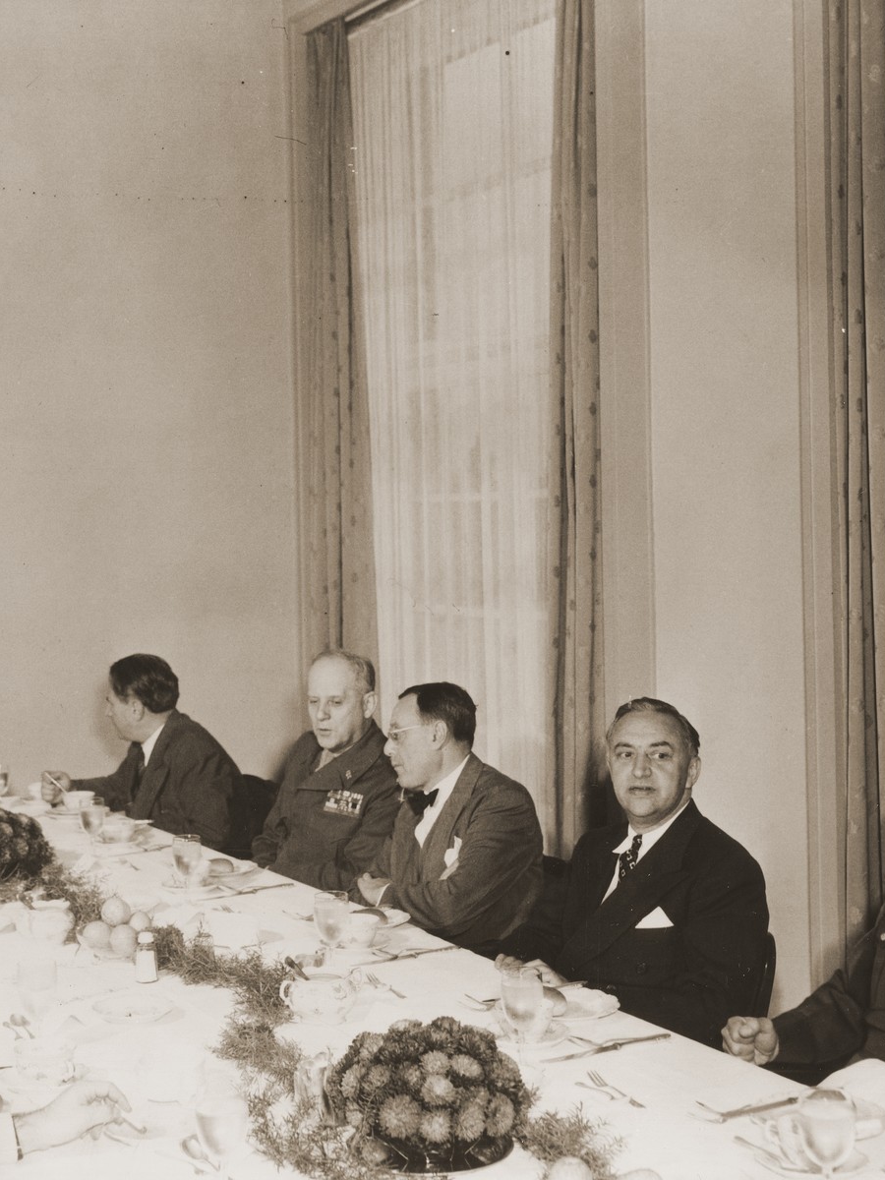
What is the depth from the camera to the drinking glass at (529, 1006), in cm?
226.4
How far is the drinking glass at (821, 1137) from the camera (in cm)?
176.3
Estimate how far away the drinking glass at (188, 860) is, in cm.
344.7
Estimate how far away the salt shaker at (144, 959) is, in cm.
266.8
